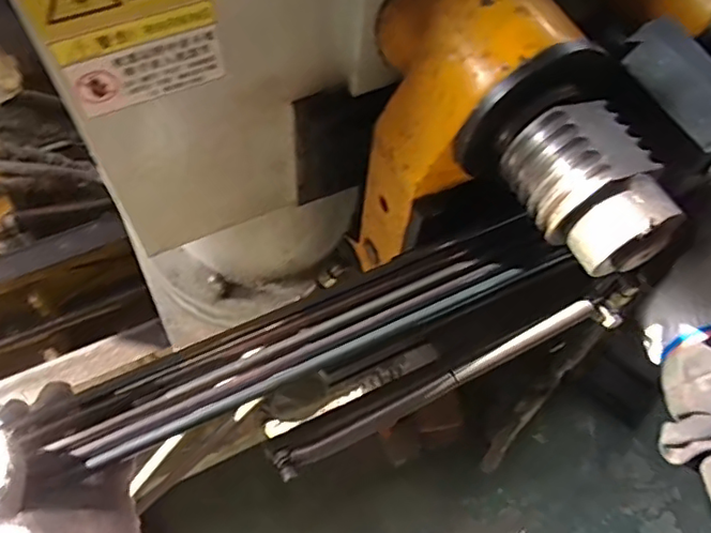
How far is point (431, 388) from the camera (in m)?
0.466
